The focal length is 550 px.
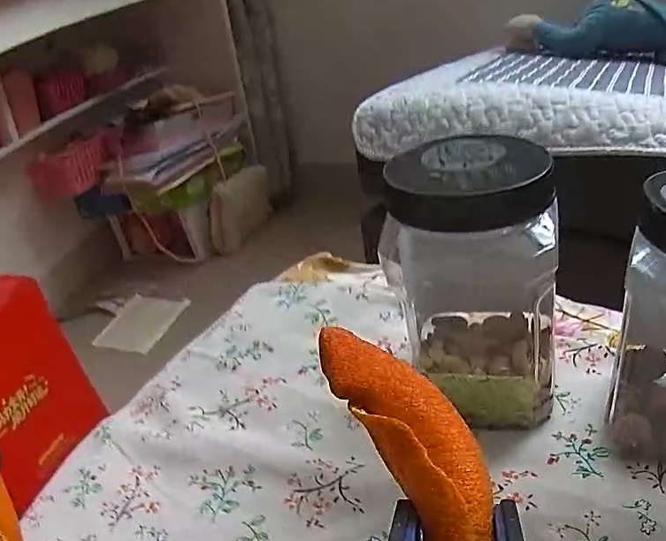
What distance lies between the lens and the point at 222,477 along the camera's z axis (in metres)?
0.348

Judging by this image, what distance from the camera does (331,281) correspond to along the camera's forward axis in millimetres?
509

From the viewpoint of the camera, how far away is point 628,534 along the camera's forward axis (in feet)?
0.767

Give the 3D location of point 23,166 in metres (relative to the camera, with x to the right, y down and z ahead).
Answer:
(-0.781, -0.293, 1.195)

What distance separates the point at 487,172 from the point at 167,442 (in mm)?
293

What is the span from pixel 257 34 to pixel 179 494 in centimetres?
118.2

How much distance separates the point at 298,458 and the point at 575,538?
0.181 m

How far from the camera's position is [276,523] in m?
0.304

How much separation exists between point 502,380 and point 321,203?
1.123 m

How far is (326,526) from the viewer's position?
29.5cm

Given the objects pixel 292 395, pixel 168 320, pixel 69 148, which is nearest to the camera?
pixel 292 395

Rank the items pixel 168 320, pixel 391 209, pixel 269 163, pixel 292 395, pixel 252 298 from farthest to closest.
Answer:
pixel 269 163 → pixel 168 320 → pixel 252 298 → pixel 292 395 → pixel 391 209

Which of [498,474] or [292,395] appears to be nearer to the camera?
[498,474]

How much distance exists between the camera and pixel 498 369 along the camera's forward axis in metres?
0.306

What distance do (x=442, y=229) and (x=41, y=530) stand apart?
357mm

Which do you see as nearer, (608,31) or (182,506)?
(182,506)

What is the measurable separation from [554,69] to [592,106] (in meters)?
0.196

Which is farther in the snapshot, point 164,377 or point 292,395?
point 164,377

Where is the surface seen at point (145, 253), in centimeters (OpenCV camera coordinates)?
(-49.4, -6.2, 138.3)

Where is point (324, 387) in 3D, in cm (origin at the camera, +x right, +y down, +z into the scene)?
(-0.7, 8.5, 39.8)

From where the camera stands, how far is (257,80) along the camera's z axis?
1.310m

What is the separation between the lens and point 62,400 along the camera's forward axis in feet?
2.578

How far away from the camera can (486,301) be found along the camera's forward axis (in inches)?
11.14
